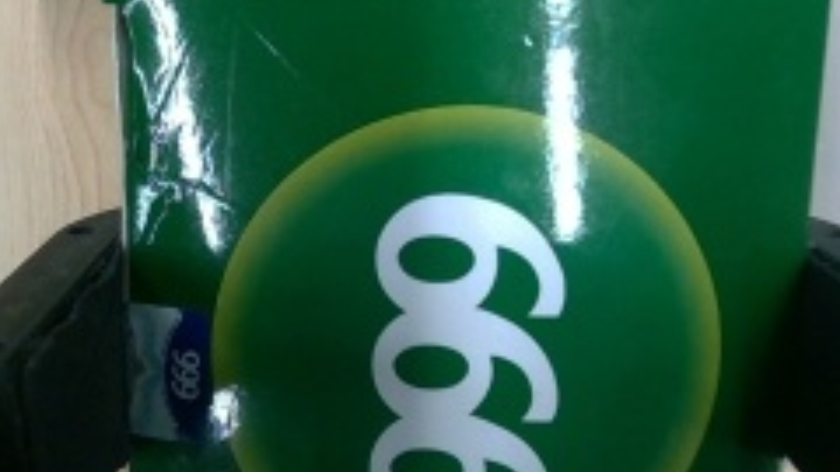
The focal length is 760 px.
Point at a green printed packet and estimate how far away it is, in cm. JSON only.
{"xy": [467, 145], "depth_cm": 7.6}
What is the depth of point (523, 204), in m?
0.077
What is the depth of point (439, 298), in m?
0.078
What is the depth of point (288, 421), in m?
0.081
